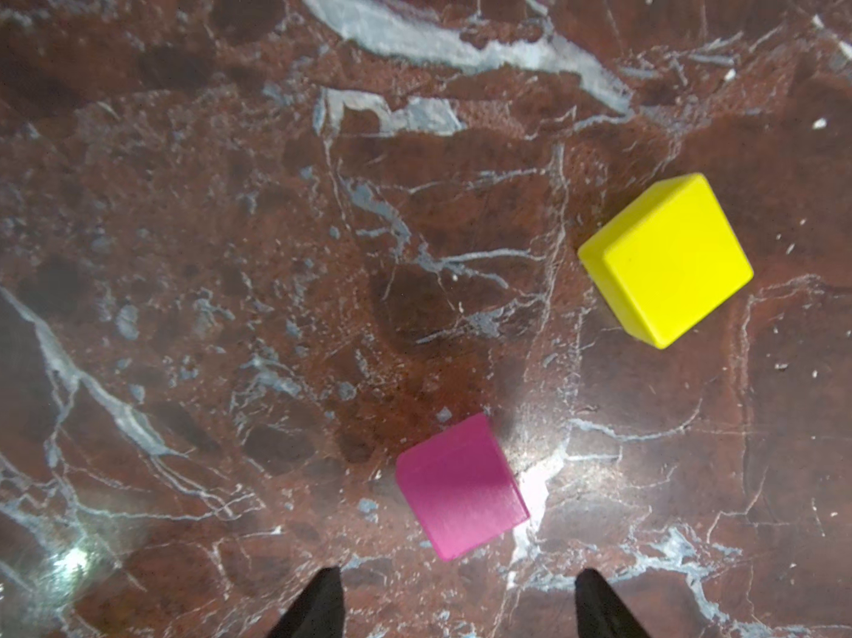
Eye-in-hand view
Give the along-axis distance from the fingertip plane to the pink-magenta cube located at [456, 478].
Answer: The pink-magenta cube located at [456, 478]: 2.9 cm.
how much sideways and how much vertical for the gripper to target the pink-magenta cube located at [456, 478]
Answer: Shift it 0.1 cm left and 0.8 cm up.
